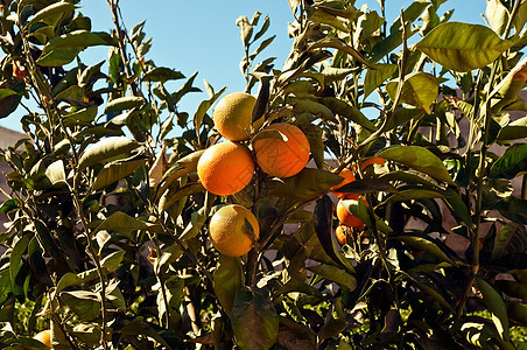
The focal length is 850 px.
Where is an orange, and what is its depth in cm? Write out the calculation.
Position in the image: (225, 168)
Edge pixels: (201, 180), (251, 155)
Size in pixels = √((251 - 201)² + (180 - 155)²) = 56 px
Real size ≈ 6.8 cm
Distance = focal length × real size / size in pixels = 850 × 6.8 / 56 = 103.2 cm
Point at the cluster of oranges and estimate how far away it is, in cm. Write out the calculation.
Position in the image: (243, 165)
Edge pixels: (224, 253), (255, 99)
Size in pixels = √((255 - 224)² + (253 - 99)²) = 157 px
Real size ≈ 19.4 cm
Distance = focal length × real size / size in pixels = 850 × 19.4 / 157 = 105.0 cm
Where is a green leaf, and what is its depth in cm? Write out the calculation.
Position in the image: (463, 46)
Edge pixels: (416, 44), (508, 47)
Size in pixels = √((508 - 416)² + (47 - 44)²) = 92 px
Real size ≈ 10.5 cm
Distance = focal length × real size / size in pixels = 850 × 10.5 / 92 = 97.0 cm
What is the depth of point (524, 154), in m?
1.276
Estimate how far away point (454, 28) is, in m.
0.972
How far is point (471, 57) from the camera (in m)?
0.975
